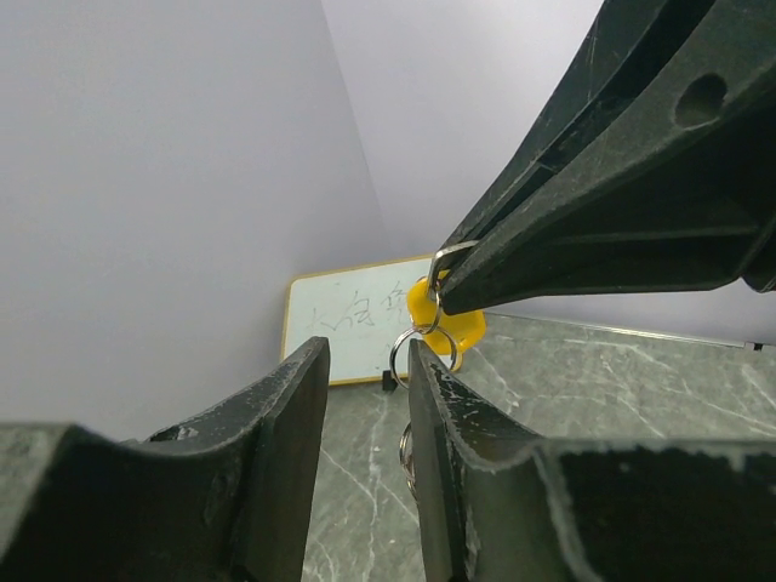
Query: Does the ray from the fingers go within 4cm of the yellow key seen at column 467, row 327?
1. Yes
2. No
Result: 1. Yes
